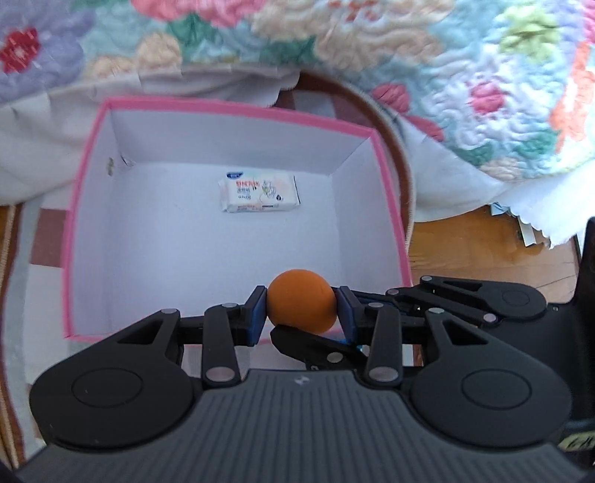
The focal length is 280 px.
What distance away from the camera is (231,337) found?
0.08 metres

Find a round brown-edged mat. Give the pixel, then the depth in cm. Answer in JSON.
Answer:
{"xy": [394, 148], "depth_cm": 31.2}

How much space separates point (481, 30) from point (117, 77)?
33.1 centimetres

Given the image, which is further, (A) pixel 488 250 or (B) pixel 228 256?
(A) pixel 488 250

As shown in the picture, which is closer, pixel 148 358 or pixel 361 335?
pixel 148 358

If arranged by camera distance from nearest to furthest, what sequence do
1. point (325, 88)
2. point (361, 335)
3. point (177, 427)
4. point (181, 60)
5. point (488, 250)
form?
point (177, 427) → point (361, 335) → point (181, 60) → point (325, 88) → point (488, 250)

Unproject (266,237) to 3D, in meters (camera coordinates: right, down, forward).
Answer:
(-0.038, 0.009, 0.311)

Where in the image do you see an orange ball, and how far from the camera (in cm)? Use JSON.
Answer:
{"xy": [300, 301], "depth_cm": 12.9}

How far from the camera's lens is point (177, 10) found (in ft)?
0.56

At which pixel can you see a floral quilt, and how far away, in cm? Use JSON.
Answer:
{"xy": [483, 93], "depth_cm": 20.3}

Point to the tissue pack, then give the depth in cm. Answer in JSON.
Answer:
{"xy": [260, 195], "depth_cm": 30.2}

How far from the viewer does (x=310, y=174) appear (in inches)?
14.15

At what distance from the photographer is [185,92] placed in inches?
10.11

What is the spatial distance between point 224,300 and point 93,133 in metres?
0.20

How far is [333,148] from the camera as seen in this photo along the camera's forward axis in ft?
1.02

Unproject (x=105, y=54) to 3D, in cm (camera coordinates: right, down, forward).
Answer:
(-18.2, -16.4, 17.2)

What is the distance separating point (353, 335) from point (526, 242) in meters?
0.79

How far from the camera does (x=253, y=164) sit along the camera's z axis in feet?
1.05

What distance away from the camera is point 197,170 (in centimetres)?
30.3

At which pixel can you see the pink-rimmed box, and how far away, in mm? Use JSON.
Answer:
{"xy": [238, 107], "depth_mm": 229}

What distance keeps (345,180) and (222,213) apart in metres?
0.15

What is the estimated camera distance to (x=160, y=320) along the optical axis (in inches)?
3.35
